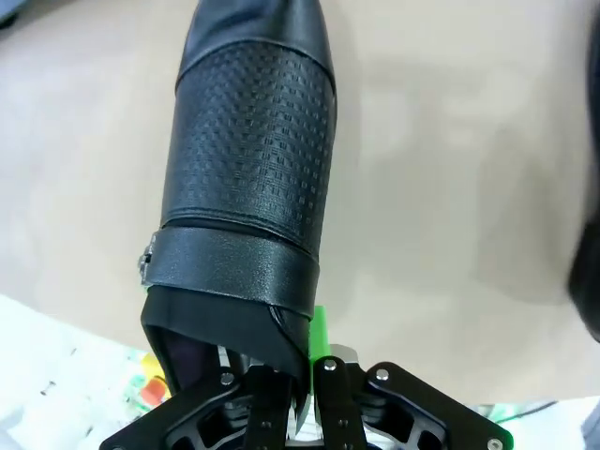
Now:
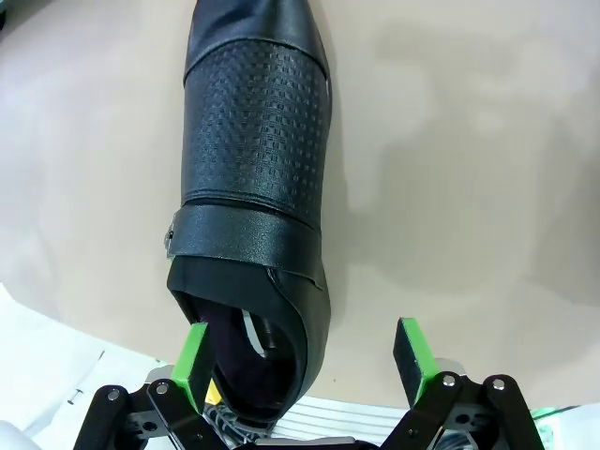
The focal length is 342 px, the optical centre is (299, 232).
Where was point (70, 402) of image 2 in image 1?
[43, 393]
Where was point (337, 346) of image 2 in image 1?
hidden
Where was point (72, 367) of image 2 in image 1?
[45, 359]
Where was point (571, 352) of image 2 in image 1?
[516, 347]
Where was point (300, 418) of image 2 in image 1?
hidden
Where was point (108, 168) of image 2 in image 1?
[104, 163]
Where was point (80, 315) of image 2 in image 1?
[60, 304]
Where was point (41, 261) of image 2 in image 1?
[27, 249]
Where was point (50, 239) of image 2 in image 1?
[39, 228]
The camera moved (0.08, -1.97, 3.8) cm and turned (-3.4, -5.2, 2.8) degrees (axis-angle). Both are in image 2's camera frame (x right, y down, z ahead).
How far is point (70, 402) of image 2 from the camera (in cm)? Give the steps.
Same point in image 1: (43, 393)
Lens distortion: too large to triangulate
Depth by eye ≈ 41.9 cm
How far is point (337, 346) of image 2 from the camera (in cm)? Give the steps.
Same point in image 1: hidden, so can't triangulate
Depth by eye ≈ 26.3 cm
